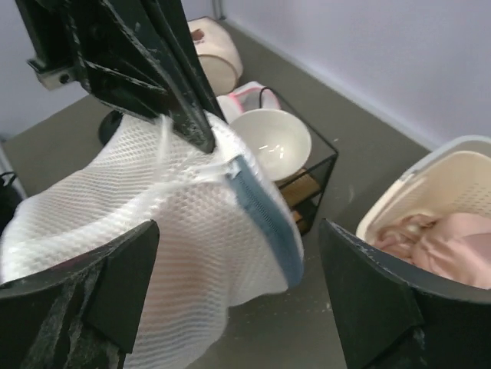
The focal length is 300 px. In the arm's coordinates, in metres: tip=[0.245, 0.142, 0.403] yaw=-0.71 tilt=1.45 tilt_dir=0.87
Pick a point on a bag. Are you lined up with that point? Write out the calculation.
Bag: at (192, 254)
Going straight down, the gripper lands at: (238, 230)
Gap right in the picture ≈ -0.023 m
Gap up in the picture ≈ -0.010 m
Picture right, in the arm's axes = (cos(yaw), sin(yaw)) = (cos(-0.71), sin(-0.71)) = (0.758, -0.652)
Picture up, in the arm's axes = (-sin(yaw), cos(yaw)) = (0.652, 0.758)
Move = gap right · picture right + gap up · picture up = -0.023 · (0.758, -0.652) + (-0.010) · (0.652, 0.758) = (-0.024, 0.007) m
Goal = tip + move = (0.245, 0.142) + (-0.024, 0.007) = (0.221, 0.149) m
Distance to move = √((-0.024)² + 0.007²) = 0.025 m
Lined up (within 0.02 m)? 0.025 ≥ 0.02, so no
